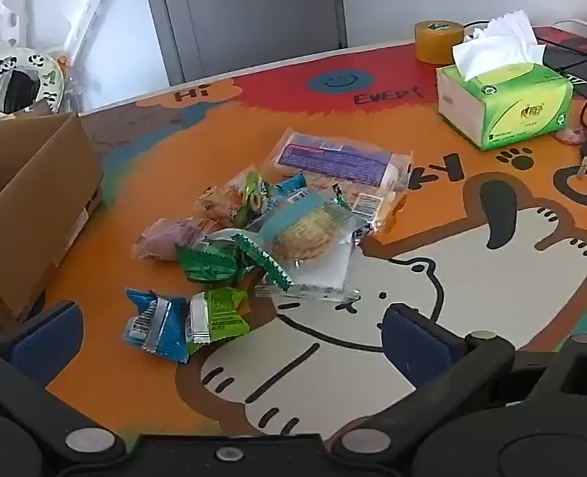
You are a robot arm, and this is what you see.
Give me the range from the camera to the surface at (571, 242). 34.4 centimetres
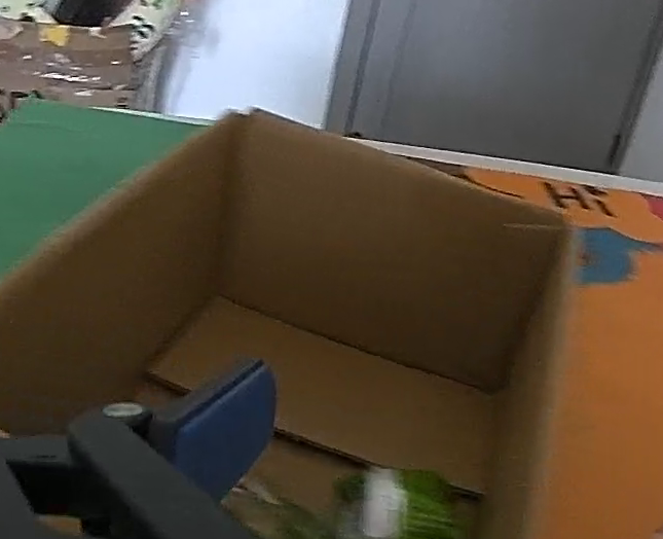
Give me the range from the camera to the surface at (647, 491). 31.4 centimetres
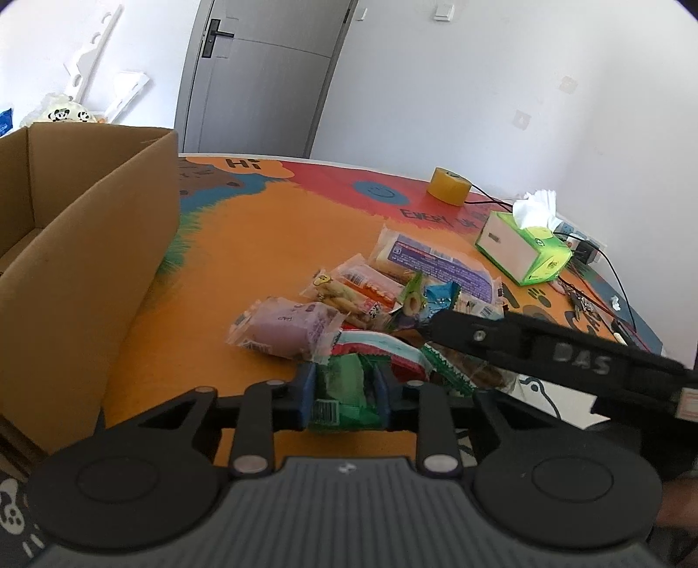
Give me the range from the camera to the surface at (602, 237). 64.1 centimetres
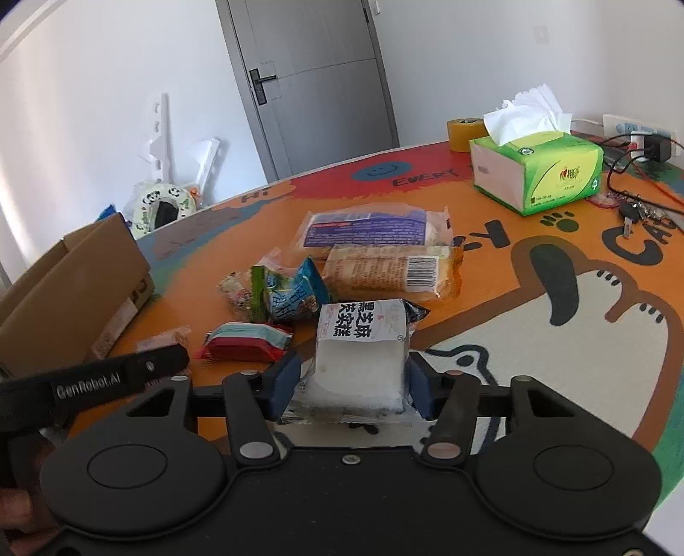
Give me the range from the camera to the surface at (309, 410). 12.6 centimetres
